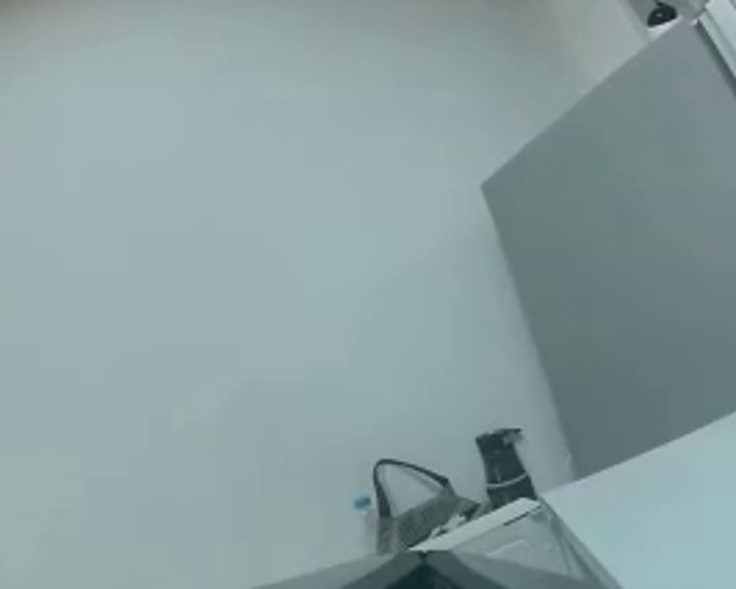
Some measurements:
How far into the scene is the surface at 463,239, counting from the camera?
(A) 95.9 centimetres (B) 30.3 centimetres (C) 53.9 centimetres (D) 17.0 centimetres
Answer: (A)
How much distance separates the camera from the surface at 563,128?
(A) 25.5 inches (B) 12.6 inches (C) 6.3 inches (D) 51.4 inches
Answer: (A)
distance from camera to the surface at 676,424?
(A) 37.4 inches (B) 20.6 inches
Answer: (B)
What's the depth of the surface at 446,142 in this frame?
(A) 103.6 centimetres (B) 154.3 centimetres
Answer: (A)
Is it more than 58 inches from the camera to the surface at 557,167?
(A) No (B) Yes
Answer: (A)
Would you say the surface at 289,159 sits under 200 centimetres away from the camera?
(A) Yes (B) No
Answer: (A)
